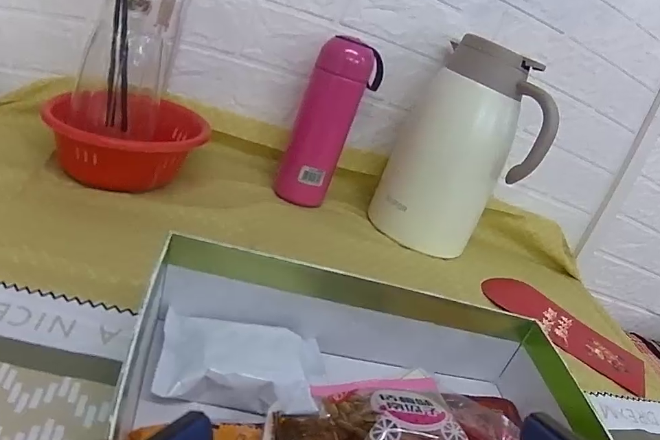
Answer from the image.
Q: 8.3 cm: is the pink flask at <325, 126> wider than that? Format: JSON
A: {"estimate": false}
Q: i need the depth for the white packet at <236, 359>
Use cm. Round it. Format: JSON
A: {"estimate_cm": 29}
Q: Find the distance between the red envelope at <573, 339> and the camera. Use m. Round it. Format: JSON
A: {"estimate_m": 0.56}
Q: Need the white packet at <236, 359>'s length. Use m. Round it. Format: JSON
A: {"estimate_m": 0.10}
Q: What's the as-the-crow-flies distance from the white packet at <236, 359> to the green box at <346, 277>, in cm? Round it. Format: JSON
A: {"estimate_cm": 9}
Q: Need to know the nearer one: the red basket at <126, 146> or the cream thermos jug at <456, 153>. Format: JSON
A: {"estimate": "red basket"}
